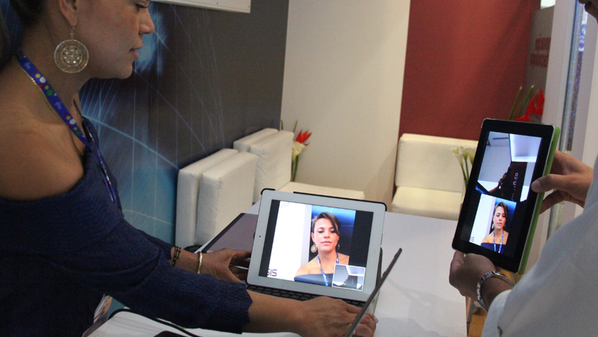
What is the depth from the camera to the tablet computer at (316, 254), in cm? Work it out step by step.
Opposite edges: (253, 240), (382, 256)
True size parallel to the image plane ≈ 30.8 cm
Apparent size = √((382 - 253)² + (256 - 240)²) = 130 px
Focal length ≈ 560 px
Distance from the camera = focal length · true size / apparent size = 560 · 30.8 / 130 = 132.7 cm
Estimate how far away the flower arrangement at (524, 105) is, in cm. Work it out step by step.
Opposite edges: (530, 86), (530, 121)
True size parallel to the image plane ≈ 23.0 cm
Apparent size = 121 - 86 = 35 px
Distance from the camera = focal length · true size / apparent size = 560 · 23.0 / 35 = 368.0 cm
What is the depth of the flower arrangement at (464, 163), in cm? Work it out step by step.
Opposite edges: (452, 150), (466, 187)
True size parallel to the image plane ≈ 26.7 cm
Apparent size = √((466 - 452)² + (187 - 150)²) = 40 px
Distance from the camera = focal length · true size / apparent size = 560 · 26.7 / 40 = 373.8 cm
